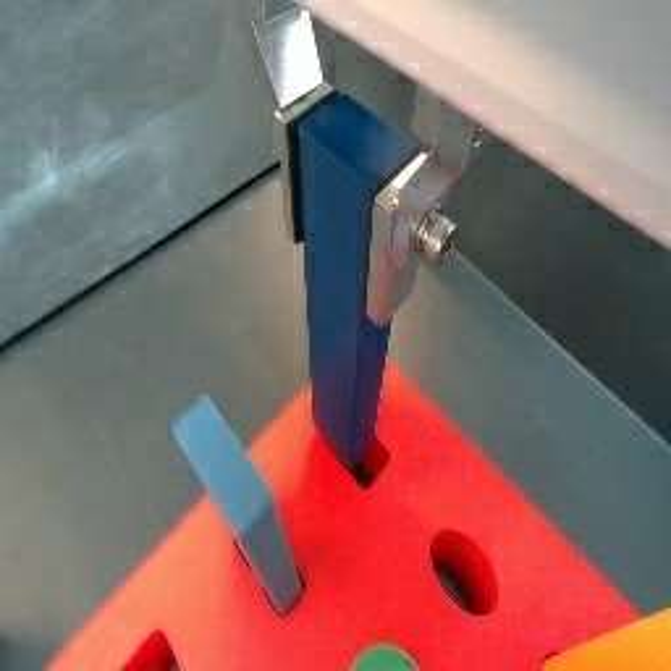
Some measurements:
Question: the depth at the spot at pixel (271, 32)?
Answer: 12.2 centimeters

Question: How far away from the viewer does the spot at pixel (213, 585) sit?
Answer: 21.3 centimeters

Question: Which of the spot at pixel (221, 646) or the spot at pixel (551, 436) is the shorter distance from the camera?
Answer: The spot at pixel (221, 646)

